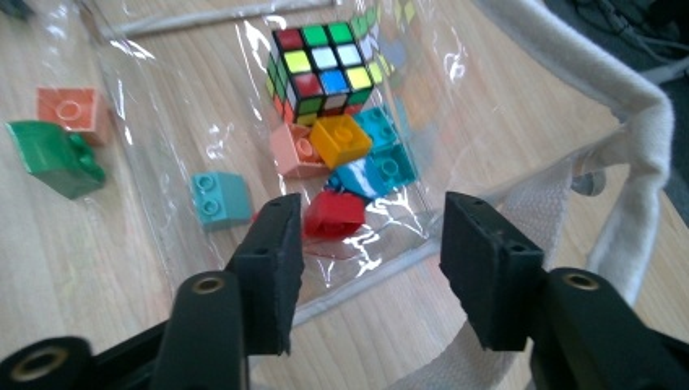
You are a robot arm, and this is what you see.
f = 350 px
Q1. Jaw opening for the yellow brick at x=342, y=137?
(A) 10.6 cm (B) 6.1 cm (C) 3.6 cm
A1. C

Q2. Distance from camera: which is greater, the yellow brick at x=342, y=137 or the white webbing handle?
(A) the yellow brick (B) the white webbing handle
A2. A

Q3. How far is the red brick at x=337, y=216 from me, looking through this camera?
(A) 36.0 cm (B) 22.9 cm
A3. B

